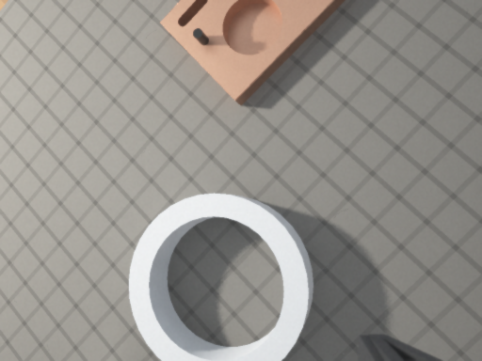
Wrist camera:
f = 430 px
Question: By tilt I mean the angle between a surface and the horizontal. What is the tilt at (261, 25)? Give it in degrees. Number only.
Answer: 0

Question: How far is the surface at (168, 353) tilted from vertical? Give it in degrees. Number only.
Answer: 90

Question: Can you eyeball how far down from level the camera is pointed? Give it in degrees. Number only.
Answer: 74

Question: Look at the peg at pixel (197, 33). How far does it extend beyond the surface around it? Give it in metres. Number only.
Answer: 0.01

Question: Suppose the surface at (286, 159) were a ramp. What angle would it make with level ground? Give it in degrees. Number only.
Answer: 0

